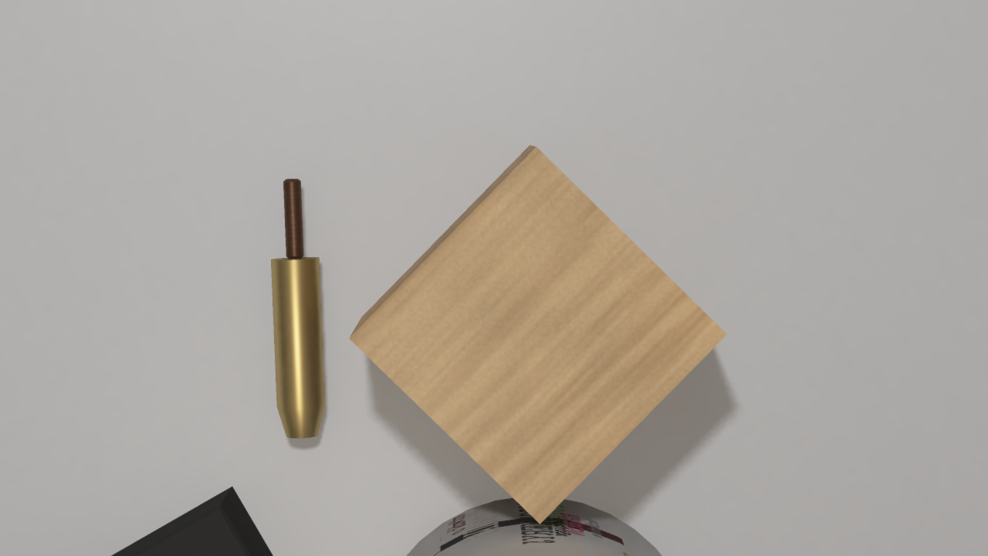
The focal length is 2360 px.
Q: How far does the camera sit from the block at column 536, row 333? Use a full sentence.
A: The block at column 536, row 333 is at a depth of 48.4cm.
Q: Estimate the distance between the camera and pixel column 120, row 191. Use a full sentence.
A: Seen from the camera, pixel column 120, row 191 lies at a depth of 53.6cm.
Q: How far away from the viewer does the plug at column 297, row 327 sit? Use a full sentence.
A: The range from the camera to the plug at column 297, row 327 is 52.7cm.
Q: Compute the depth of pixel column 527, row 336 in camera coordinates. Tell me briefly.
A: Pixel column 527, row 336 appears at a camera distance of 48.4cm.
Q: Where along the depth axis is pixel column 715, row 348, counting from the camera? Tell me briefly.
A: The depth of pixel column 715, row 348 is 53.9cm.
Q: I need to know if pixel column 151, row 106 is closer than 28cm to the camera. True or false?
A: False.
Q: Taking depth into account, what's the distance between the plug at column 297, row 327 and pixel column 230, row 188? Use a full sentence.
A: Pixel column 230, row 188 lies at a distance from the plug at column 297, row 327 of about 3.6cm.
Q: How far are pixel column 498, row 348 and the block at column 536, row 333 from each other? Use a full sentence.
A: Pixel column 498, row 348 and the block at column 536, row 333 are 0.8cm apart.
